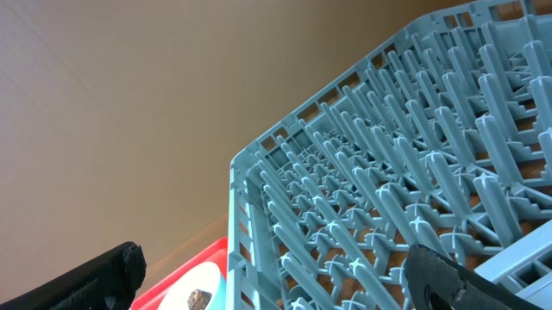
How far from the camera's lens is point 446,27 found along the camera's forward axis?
50.6 centimetres

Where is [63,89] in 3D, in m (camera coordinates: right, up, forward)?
(-0.398, 0.122, 0.525)

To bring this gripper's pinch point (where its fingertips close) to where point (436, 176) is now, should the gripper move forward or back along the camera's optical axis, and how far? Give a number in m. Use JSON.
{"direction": "forward", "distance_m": 0.147}

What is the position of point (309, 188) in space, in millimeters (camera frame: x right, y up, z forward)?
(55, -52, 429)

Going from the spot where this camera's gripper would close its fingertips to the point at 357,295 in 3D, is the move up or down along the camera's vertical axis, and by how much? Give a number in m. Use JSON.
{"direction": "down", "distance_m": 0.094}

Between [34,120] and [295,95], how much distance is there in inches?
20.34

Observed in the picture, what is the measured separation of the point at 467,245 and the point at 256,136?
0.444m

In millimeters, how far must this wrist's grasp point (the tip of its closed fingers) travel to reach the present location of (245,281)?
202

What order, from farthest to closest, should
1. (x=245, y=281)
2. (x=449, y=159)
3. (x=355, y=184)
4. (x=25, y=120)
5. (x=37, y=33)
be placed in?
(x=25, y=120)
(x=37, y=33)
(x=355, y=184)
(x=449, y=159)
(x=245, y=281)

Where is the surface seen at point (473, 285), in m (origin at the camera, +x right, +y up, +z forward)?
(0.047, -0.031, 0.065)

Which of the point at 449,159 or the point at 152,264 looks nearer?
the point at 449,159

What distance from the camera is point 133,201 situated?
621 mm

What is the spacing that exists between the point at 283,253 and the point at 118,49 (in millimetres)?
468

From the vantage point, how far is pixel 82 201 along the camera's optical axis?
1.985 ft

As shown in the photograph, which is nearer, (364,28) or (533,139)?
(533,139)

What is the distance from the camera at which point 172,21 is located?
514 mm

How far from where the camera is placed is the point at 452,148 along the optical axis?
0.999ft

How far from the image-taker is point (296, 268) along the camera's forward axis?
0.847 ft

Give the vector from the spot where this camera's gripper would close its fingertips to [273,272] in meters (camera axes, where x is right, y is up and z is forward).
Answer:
(0.001, -0.112, 0.251)

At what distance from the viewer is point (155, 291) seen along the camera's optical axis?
534 mm

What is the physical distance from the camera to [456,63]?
39.1 cm

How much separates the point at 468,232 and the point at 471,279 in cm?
22.7

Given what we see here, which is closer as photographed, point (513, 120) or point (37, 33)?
point (513, 120)

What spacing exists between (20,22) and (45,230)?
42.4cm

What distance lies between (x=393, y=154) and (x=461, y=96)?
0.348 ft

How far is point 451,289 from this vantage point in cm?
7.1

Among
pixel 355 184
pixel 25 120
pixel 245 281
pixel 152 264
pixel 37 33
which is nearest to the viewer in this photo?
pixel 245 281
